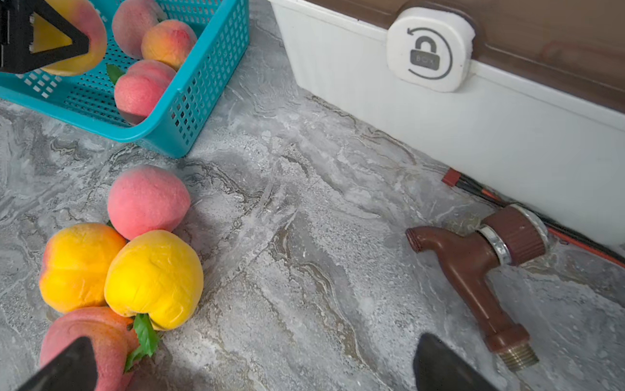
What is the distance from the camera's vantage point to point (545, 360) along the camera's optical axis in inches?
10.50

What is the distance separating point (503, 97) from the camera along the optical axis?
0.21 metres

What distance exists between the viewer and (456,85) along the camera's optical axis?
210 mm

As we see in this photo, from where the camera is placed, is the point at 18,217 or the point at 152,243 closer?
the point at 152,243

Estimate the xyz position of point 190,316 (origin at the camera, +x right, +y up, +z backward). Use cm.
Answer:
(-11.8, -10.7, -30.2)

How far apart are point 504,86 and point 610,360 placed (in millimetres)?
192

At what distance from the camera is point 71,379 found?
0.08m

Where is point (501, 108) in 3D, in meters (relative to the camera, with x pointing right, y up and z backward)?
(0.115, 0.052, -0.222)

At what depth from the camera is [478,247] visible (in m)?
0.27

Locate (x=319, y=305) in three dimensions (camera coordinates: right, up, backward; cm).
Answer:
(0.2, -8.8, -29.4)

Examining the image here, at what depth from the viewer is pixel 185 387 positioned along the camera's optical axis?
280mm

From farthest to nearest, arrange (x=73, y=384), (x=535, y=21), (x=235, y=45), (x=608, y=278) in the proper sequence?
1. (x=235, y=45)
2. (x=608, y=278)
3. (x=535, y=21)
4. (x=73, y=384)

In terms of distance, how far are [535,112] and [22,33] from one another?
1.233 feet

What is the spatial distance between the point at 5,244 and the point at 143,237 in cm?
26.5

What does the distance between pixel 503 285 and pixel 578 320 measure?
0.152ft

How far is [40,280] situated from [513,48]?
15.28 inches

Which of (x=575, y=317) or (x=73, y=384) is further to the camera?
(x=575, y=317)

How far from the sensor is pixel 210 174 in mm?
360

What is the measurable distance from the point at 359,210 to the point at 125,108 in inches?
10.71

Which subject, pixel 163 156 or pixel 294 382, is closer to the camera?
pixel 294 382

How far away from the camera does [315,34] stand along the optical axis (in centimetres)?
27.3

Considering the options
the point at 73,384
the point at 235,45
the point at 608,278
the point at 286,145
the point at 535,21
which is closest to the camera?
the point at 73,384

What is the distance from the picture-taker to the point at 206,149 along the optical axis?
1.224 ft
